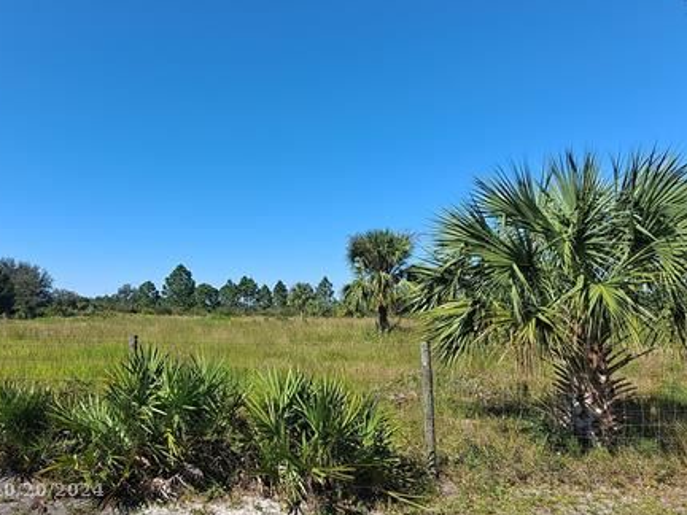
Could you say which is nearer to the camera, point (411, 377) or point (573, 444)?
point (573, 444)

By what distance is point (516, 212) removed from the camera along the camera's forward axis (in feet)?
17.7

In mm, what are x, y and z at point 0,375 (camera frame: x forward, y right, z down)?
(7095, -5494, 1905)

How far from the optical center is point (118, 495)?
3.69 meters

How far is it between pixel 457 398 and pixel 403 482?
12.5 feet

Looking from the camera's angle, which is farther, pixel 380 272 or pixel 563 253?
pixel 380 272

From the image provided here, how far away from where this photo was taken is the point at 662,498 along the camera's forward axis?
14.8 feet

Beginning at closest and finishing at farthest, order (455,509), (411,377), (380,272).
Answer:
1. (455,509)
2. (411,377)
3. (380,272)

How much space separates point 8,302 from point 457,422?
4731 centimetres

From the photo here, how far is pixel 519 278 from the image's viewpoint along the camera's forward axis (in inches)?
200

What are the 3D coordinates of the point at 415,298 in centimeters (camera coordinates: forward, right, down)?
(584, 75, 45)

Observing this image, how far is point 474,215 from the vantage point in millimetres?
5450

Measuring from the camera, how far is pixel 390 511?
3.91 m

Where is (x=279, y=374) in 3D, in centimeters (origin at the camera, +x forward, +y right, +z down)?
(426, -59, 101)

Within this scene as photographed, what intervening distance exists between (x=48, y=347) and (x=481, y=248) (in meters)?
11.5

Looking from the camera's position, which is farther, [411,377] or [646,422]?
[411,377]

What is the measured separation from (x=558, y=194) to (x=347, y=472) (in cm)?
348

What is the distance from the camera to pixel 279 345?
48.9 feet

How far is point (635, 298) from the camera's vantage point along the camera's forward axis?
5.05 m

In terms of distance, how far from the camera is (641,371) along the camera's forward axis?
11.0 meters

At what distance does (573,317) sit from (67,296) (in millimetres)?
60392

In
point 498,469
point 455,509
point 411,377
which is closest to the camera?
point 455,509

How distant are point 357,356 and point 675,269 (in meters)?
8.54
